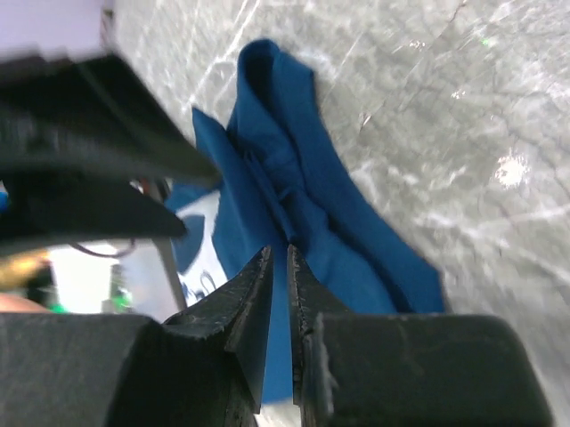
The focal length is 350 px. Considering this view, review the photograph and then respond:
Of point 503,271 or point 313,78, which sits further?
point 313,78

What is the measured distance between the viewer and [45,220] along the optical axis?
181 millimetres

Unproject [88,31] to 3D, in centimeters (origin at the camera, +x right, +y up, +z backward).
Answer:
(-37.0, 32.8, -62.9)

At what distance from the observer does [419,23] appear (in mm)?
155

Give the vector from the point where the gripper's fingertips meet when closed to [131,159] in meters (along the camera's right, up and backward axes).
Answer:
(-0.065, 0.041, -0.003)

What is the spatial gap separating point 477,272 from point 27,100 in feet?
0.66

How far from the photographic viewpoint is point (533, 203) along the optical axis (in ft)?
0.43

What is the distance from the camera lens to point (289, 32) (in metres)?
0.23

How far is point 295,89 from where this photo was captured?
218 millimetres

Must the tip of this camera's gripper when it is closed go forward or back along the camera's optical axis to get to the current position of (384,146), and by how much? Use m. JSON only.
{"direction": "forward", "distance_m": 0.033}

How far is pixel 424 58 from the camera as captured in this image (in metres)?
0.16

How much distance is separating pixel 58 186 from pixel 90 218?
26mm

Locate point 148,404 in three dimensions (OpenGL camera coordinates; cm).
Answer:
(-1.7, -2.3, -4.2)

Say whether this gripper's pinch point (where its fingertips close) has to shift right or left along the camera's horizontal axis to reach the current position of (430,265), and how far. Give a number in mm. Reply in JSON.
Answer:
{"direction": "right", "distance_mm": 73}

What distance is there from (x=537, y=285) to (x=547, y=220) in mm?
26

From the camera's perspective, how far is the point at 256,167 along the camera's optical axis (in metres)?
0.25

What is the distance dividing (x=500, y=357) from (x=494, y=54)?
13.9 cm

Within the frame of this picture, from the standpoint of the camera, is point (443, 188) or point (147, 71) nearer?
point (443, 188)

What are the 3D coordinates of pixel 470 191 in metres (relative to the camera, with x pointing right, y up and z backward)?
(0.077, 0.009, -0.150)

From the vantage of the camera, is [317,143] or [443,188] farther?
[317,143]

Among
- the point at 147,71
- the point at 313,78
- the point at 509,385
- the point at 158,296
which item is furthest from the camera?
the point at 158,296

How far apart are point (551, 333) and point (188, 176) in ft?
0.55

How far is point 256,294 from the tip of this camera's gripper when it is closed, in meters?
0.04

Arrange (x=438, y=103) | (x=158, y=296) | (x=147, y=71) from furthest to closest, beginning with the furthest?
1. (x=158, y=296)
2. (x=147, y=71)
3. (x=438, y=103)

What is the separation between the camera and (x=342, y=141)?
0.20m

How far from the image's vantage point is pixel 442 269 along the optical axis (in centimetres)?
16.7

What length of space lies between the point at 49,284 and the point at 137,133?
2.51 meters
